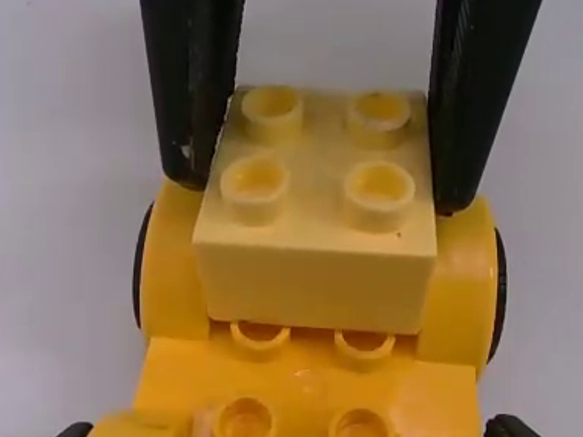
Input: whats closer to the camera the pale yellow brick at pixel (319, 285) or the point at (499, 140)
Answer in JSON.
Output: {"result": "pale yellow brick at pixel (319, 285)"}
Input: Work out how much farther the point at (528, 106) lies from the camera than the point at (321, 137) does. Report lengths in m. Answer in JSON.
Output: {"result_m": 0.071}
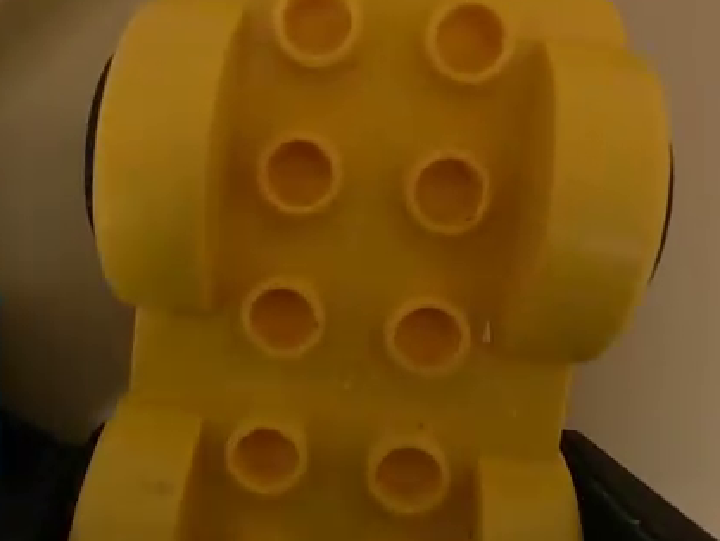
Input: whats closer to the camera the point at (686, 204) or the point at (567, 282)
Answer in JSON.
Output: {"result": "point at (567, 282)"}
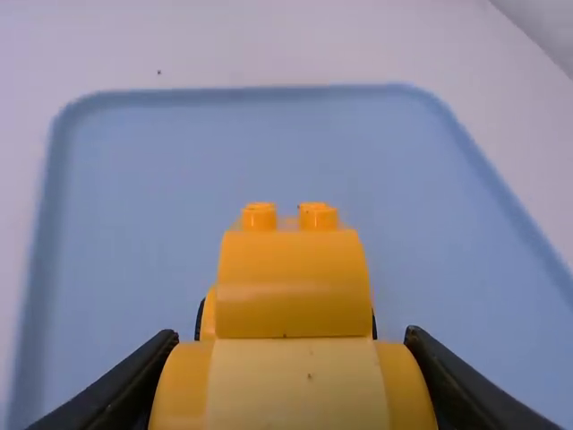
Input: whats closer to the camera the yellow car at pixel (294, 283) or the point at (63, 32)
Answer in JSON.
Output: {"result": "yellow car at pixel (294, 283)"}
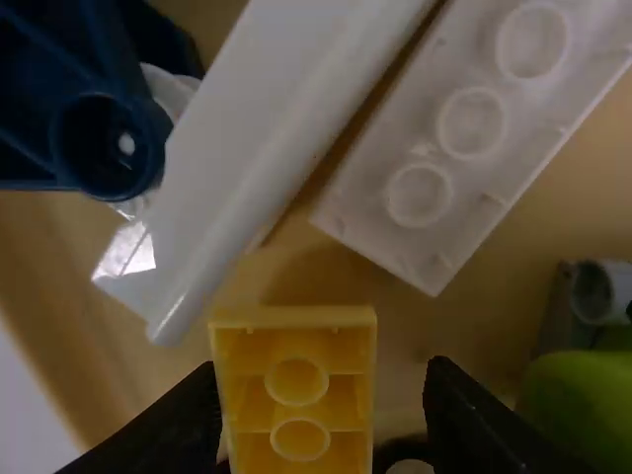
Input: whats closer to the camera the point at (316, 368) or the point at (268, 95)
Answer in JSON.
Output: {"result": "point at (268, 95)"}
